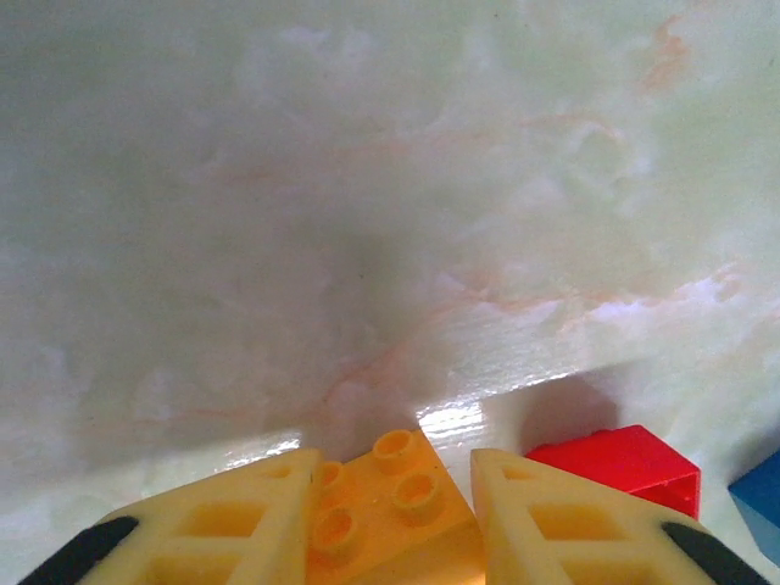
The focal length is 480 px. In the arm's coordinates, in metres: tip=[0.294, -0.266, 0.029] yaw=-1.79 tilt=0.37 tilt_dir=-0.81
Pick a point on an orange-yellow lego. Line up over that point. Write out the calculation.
Orange-yellow lego: pixel (390, 518)
Spot straight below the gripper: (395, 441)
Error right in the picture ≈ -0.003 m
Error up in the picture ≈ -0.008 m
Picture right, in the arm's axes = (cos(yaw), sin(yaw)) = (cos(-1.79), sin(-1.79)) = (-0.217, -0.976)
Picture up, in the arm's axes = (-sin(yaw), cos(yaw)) = (0.976, -0.217)
Move = error right × picture right + error up × picture up = -0.003 × (-0.217, -0.976) + (-0.008) × (0.976, -0.217) = (-0.007, 0.005) m
New position = tip + move = (0.294, -0.266) + (-0.007, 0.005) = (0.287, -0.261) m
Distance to move = √((-0.007)² + 0.005²) = 0.009 m
Lined up before the move (within 0.02 m)? 0.009 < 0.02, so yes
